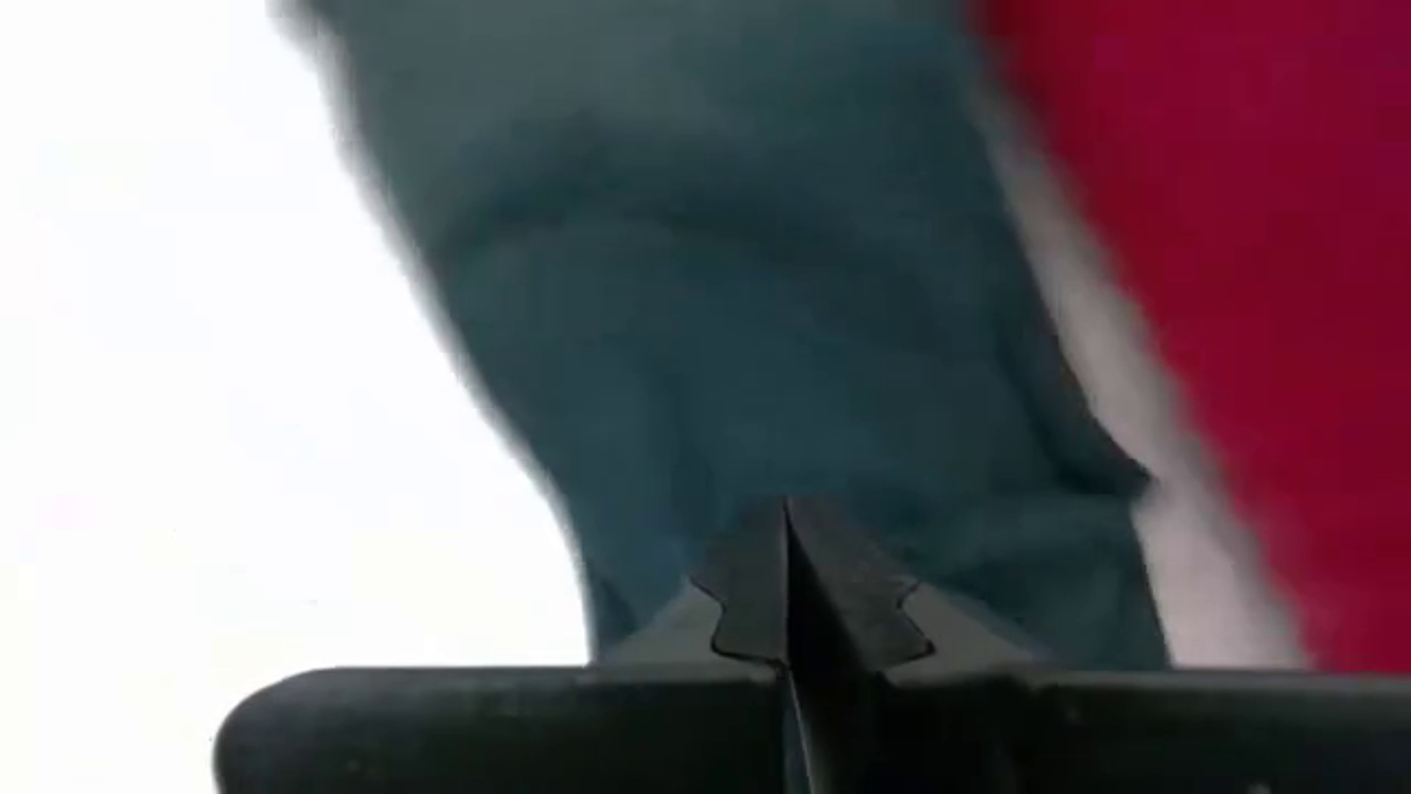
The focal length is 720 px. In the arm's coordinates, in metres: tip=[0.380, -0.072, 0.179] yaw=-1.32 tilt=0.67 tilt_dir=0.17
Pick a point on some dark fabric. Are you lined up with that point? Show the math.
Dark fabric: at (684, 173)
Spot straight below the gripper: (705, 582)
Offset right in the image ≈ -0.013 m
Offset up in the image ≈ 0.138 m
Image right, in the arm's axes = (cos(yaw), sin(yaw)) = (cos(-1.32), sin(-1.32)) = (0.248, -0.969)
Image up, in the arm's axes = (-sin(yaw), cos(yaw)) = (0.969, 0.248)
Move = offset right · image right + offset up · image up = -0.013 · (0.248, -0.969) + 0.138 · (0.969, 0.248) = (0.130, 0.047) m
Target = tip + move = (0.380, -0.072) + (0.130, 0.047) = (0.510, -0.025) m
Length of the move = √(0.130² + 0.047²) = 0.138 m
Lined up (within 0.02 m)? 0.138 ≥ 0.02, so no
